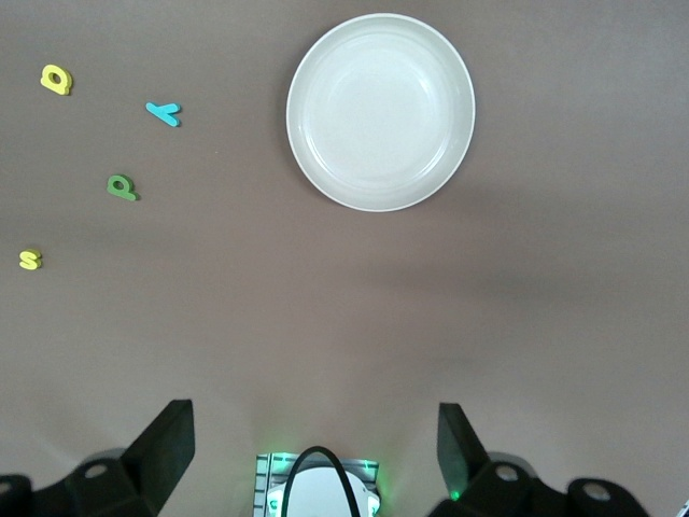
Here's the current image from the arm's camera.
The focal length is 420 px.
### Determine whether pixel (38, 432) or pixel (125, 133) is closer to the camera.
Pixel (125, 133).

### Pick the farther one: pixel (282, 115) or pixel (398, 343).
Pixel (398, 343).

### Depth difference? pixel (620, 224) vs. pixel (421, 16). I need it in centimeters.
9.7cm.

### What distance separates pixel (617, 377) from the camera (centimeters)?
61.5cm.

